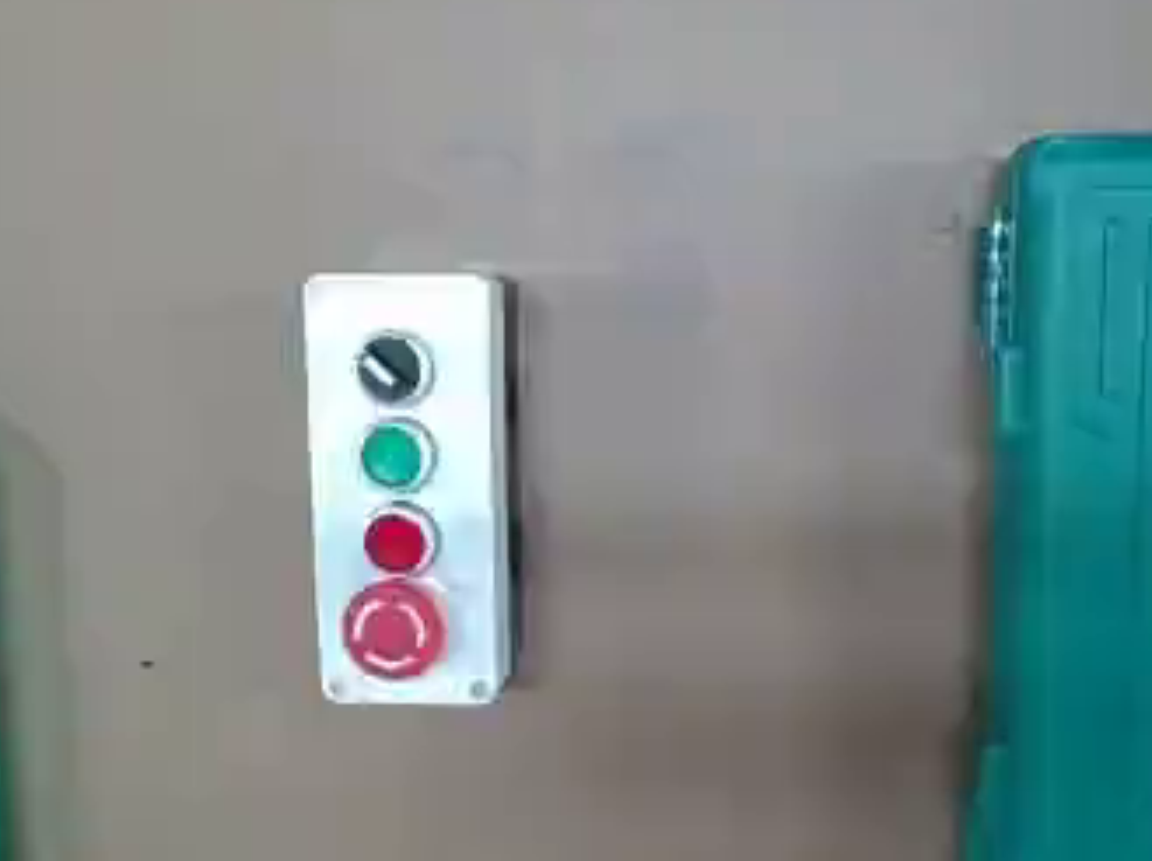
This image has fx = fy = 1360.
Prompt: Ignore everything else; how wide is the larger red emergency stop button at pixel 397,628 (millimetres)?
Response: Roughly 38 millimetres.

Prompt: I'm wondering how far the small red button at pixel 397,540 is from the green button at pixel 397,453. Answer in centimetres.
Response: It comes to 3.4 centimetres.

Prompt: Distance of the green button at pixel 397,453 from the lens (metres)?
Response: 0.515 metres from the camera.

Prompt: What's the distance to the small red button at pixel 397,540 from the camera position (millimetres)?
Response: The camera is 520 millimetres from the small red button at pixel 397,540.

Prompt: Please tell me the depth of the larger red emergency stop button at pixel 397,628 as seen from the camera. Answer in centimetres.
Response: Looks like 52.2 centimetres.

